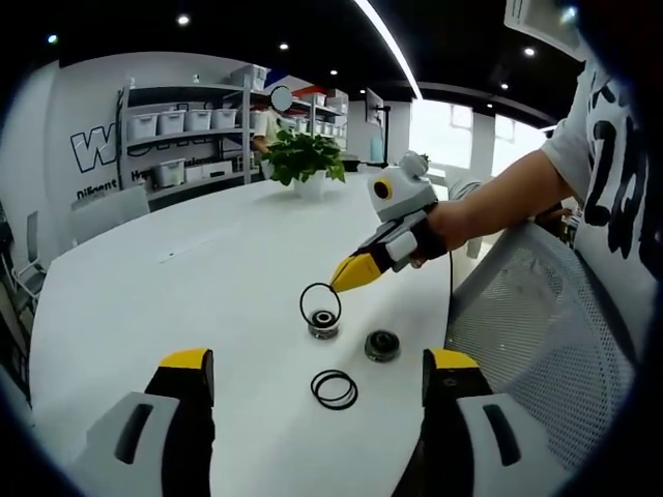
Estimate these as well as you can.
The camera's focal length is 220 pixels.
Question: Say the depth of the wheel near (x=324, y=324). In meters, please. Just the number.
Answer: 0.269

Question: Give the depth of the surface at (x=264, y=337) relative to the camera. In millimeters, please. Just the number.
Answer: 266

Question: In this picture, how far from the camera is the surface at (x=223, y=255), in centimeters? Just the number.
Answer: 46.4

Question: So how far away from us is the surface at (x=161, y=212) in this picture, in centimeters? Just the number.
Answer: 80.4

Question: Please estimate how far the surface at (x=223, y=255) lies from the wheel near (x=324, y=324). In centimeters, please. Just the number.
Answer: 31.7

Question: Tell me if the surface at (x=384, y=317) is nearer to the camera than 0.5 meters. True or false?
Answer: true

